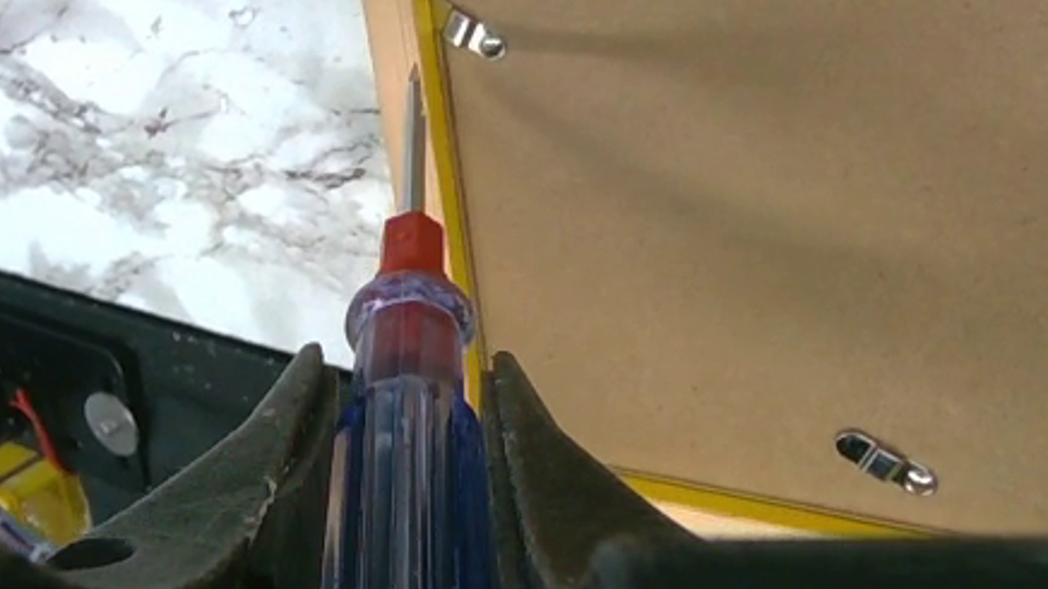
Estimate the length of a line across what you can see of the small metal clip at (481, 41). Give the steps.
Real span ≈ 1.6 cm
Opposite edges: (447, 24), (503, 52)
Apparent span = √((503 - 447)² + (52 - 24)²) = 63 px
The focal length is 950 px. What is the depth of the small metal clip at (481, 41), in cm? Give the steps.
Distance from the camera = focal length · real span / apparent span = 950 · 1.6 / 63 = 24.1 cm
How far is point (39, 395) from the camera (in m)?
0.404
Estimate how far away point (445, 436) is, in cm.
12.2
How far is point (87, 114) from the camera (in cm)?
33.1
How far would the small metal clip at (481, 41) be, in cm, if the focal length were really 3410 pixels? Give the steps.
Distance from the camera = focal length · real span / apparent span = 3410 · 1.6 / 63 = 86.6 cm
